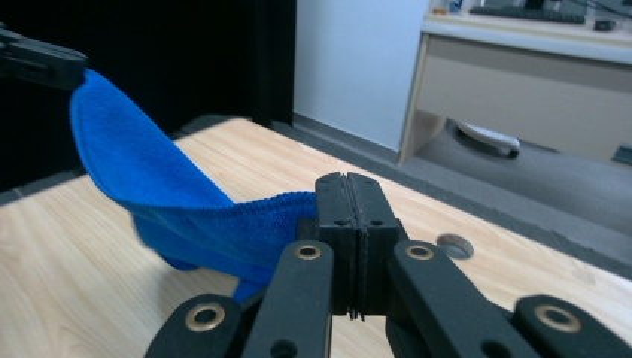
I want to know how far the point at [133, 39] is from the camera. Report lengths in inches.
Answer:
The camera is 53.6 in from the point at [133, 39].
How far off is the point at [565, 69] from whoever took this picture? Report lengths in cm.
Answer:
Approximately 114.6 cm.
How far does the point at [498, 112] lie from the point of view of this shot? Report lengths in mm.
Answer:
The depth is 1361 mm.
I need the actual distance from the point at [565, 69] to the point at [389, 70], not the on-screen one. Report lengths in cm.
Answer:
68.6 cm
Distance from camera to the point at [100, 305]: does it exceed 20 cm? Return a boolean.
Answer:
true
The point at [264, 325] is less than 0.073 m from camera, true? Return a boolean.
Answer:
true
